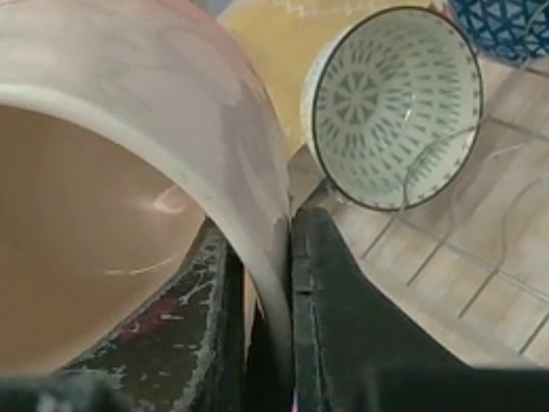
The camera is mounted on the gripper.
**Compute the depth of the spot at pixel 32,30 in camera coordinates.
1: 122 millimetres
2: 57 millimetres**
1

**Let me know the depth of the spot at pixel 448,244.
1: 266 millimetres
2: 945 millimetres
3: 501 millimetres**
3

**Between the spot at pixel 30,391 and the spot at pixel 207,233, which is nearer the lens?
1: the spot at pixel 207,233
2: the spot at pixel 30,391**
2

